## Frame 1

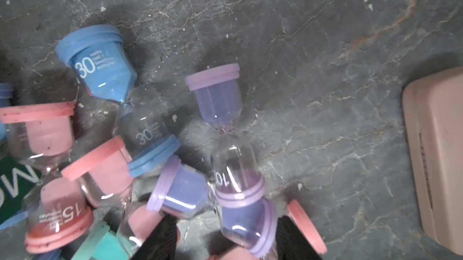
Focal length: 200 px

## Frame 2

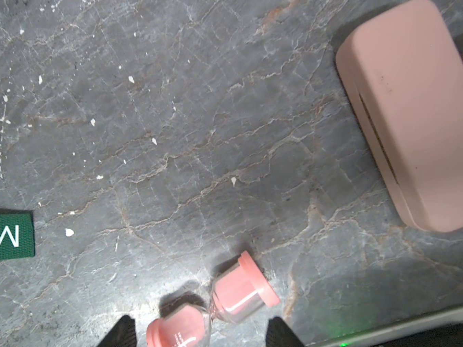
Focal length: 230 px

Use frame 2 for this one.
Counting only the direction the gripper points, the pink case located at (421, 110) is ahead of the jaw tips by 120 mm.
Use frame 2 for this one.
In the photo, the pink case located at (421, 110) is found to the right of the gripper.
